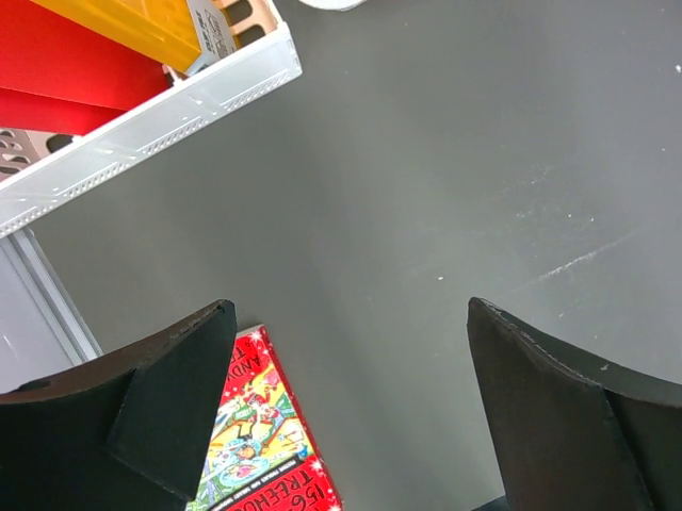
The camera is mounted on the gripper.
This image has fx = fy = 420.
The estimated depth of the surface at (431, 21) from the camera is 358 mm.
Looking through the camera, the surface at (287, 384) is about 385 mm away.
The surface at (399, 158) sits 372 mm from the camera.
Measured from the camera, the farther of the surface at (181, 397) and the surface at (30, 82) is the surface at (30, 82).
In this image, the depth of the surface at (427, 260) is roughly 383 mm.
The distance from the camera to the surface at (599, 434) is 69 mm.
